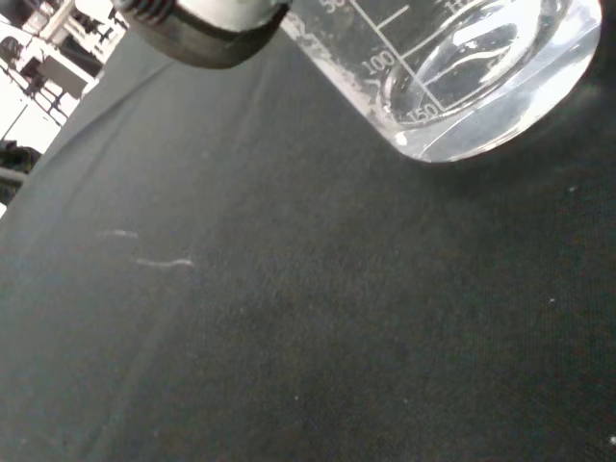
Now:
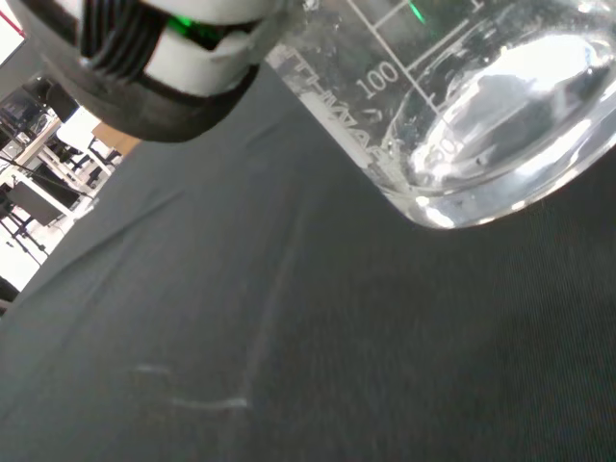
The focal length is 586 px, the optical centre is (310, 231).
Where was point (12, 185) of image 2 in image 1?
[41, 59]
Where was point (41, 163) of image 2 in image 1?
[67, 35]
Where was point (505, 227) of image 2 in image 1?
hidden
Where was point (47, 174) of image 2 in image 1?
[74, 47]
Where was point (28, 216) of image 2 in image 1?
[60, 90]
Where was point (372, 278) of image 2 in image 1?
[302, 147]
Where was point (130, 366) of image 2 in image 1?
[110, 230]
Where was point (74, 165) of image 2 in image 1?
[101, 36]
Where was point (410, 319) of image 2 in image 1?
[323, 184]
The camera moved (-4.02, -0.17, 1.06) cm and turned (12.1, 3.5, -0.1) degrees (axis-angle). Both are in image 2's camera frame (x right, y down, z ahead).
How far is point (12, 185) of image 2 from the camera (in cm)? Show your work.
In image 1: (41, 59)
Lens distortion: small
Without the rotation = (41, 59) rotated by (-12.1, -3.5, 0.1) degrees = (8, 184)
Shift in x = 8 - 12 = -4 px, too small to triangulate
Depth: about 511.6 cm
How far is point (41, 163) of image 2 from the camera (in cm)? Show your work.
In image 1: (67, 35)
Lens distortion: small
Without the rotation = (67, 35) rotated by (-12.1, -3.5, 0.1) degrees = (37, 162)
Shift in x = 37 - 41 = -4 px, too small to triangulate
Depth: about 550.0 cm
